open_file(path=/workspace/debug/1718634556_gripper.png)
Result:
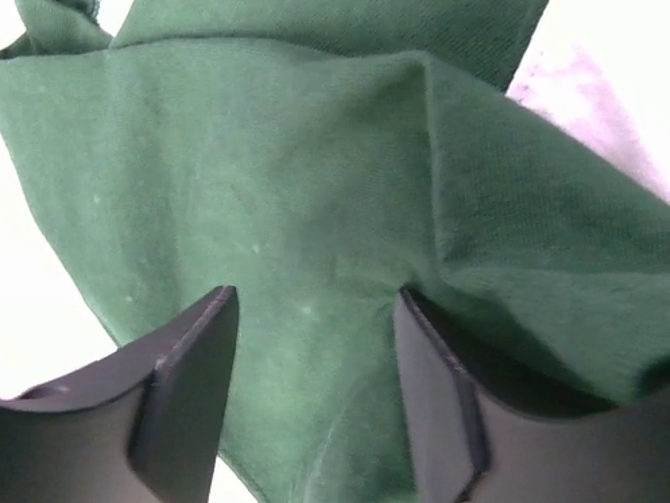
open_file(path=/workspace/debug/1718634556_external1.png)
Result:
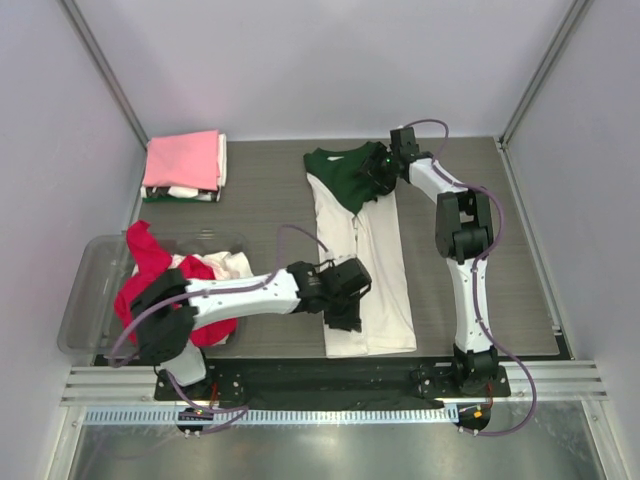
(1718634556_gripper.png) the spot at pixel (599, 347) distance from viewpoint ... 9.2 centimetres
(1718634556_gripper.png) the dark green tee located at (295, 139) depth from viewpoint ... 14.4 centimetres
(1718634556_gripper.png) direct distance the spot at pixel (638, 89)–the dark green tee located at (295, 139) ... 8.2 centimetres
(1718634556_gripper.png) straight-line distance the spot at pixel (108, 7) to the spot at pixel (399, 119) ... 14.2 centimetres
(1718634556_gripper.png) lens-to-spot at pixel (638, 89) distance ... 9.9 centimetres
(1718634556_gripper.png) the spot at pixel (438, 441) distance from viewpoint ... 9.5 centimetres
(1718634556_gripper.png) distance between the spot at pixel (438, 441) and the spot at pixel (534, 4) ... 8.8 centimetres
